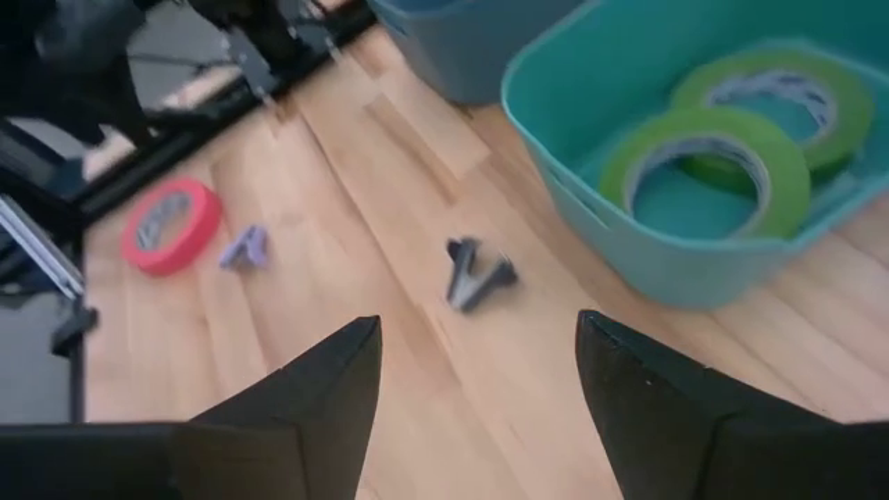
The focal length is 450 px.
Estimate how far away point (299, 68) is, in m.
0.578
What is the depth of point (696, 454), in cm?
6.4
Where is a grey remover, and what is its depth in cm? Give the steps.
Location: (467, 284)
Edge pixels: (452, 275), (517, 275)
Apparent span = 517 - 452 = 65 px
Physical span: about 4.9 cm
Distance = focal length * physical span / apparent span = 450 * 4.9 / 65 = 33.9 cm
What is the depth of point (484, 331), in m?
0.334
